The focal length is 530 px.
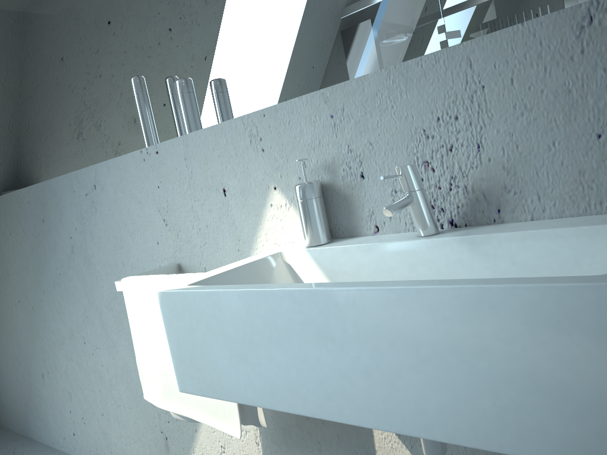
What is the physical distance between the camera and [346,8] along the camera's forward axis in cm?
120

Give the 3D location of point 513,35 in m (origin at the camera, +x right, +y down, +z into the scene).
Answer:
(0.35, -0.32, 0.88)

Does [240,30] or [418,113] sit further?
[240,30]

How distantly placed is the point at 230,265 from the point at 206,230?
38 centimetres

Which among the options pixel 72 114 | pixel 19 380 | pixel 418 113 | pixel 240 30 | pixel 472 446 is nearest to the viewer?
pixel 472 446

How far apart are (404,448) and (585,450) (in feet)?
2.34

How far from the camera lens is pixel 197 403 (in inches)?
52.5

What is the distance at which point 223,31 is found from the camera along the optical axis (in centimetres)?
146

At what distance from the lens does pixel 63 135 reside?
212 centimetres

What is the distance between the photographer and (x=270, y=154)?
50.3 inches

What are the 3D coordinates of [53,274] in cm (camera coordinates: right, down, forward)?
(-103, 19, 216)

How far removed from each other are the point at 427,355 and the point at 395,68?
61 centimetres

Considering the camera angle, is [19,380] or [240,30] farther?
[19,380]

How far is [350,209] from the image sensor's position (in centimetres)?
116

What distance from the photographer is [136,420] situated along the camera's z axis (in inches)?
77.7

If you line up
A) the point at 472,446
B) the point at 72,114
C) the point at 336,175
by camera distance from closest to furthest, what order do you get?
the point at 472,446
the point at 336,175
the point at 72,114

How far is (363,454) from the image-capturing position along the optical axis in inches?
50.7

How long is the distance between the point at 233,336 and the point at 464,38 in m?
0.73

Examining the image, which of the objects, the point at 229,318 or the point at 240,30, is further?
the point at 240,30

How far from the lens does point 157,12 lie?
63.4 inches

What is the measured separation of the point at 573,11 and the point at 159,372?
1236mm

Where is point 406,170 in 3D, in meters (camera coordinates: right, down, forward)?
(0.19, -0.10, 0.95)

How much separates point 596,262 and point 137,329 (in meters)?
1.12
